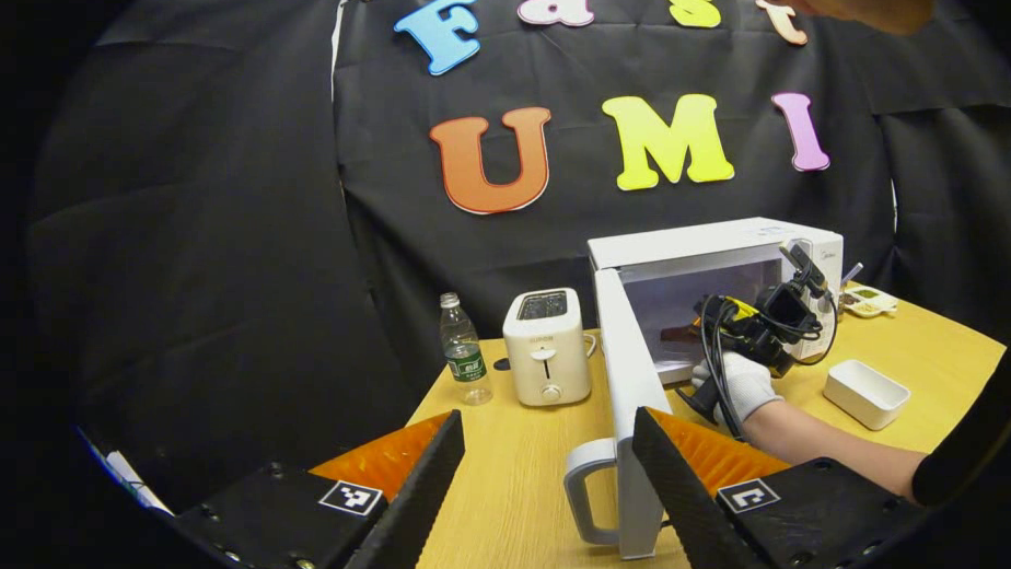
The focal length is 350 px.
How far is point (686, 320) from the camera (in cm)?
60.7
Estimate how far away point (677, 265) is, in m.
0.429
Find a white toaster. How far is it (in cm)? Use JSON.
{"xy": [542, 329], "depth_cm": 46.7}
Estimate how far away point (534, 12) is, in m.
0.739
